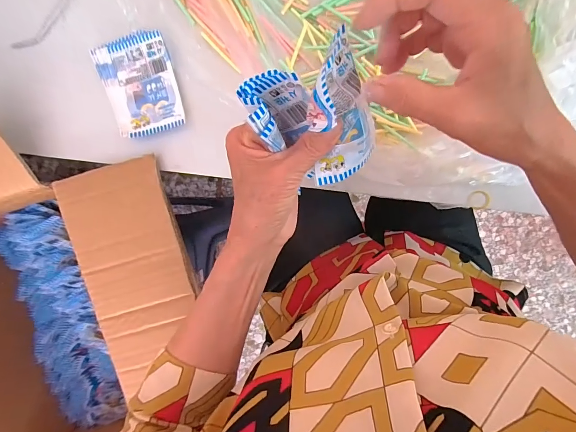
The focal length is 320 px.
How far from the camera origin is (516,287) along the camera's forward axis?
40.5 cm

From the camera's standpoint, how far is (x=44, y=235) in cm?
50.4

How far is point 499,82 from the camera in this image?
0.507 feet

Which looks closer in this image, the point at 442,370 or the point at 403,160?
the point at 442,370

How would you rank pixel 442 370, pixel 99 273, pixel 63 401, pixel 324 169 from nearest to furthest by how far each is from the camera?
pixel 442 370 < pixel 324 169 < pixel 99 273 < pixel 63 401

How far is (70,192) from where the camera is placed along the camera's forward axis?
0.390m

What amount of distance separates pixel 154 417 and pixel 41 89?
0.381 metres

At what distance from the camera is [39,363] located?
603mm

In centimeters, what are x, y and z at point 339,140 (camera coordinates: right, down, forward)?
(3.9, -5.5, 23.6)

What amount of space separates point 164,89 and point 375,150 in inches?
9.65

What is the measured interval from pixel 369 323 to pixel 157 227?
0.256 meters

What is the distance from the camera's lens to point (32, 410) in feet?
1.883

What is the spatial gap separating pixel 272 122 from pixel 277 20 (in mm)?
202

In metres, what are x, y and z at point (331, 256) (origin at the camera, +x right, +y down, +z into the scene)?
(0.062, 0.055, 0.437)

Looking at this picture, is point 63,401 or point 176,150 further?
point 63,401

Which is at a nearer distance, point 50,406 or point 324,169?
point 324,169

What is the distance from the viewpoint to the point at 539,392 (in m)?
0.169

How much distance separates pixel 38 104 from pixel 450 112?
45.3cm

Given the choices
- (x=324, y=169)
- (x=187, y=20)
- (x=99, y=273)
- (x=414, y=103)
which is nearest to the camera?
(x=414, y=103)

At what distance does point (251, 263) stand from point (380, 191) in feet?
0.557

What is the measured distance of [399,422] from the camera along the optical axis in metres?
0.175

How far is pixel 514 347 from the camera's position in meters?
0.186

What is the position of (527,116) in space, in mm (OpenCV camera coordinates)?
(129, -54, 162)
